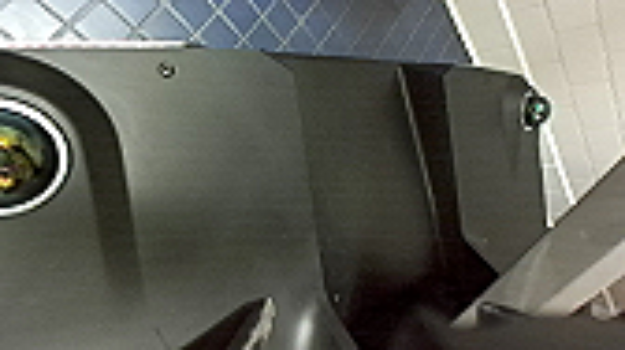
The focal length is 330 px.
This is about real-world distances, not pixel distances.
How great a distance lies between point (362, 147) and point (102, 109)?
23.1cm

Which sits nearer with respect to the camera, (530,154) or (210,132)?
(210,132)

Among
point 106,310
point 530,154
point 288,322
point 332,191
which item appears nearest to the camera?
point 106,310

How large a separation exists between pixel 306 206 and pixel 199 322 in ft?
0.35

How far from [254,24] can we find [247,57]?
1.081ft

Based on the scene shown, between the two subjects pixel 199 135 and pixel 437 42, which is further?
pixel 437 42

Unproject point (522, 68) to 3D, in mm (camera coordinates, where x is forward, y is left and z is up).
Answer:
(826, -537, 289)

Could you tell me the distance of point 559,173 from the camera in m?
1.04

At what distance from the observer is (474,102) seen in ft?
1.28

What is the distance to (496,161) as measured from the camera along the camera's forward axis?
16.21 inches

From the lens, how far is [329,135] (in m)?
0.32

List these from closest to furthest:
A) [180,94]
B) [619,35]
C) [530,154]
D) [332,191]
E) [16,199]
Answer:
[16,199], [180,94], [332,191], [530,154], [619,35]

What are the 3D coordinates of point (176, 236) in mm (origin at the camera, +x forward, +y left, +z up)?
(198, 78, -31)

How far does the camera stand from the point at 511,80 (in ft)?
1.44

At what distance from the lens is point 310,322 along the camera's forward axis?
0.25 metres

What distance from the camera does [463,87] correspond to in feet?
1.24

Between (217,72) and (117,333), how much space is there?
164 mm

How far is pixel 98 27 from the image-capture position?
0.40 metres

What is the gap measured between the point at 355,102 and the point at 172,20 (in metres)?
0.29

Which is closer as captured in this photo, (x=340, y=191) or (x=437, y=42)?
(x=340, y=191)

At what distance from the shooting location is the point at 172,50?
20.2 centimetres

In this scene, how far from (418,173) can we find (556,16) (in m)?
0.62

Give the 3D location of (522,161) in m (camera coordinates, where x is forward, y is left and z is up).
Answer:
(0.450, -0.292, 0.031)
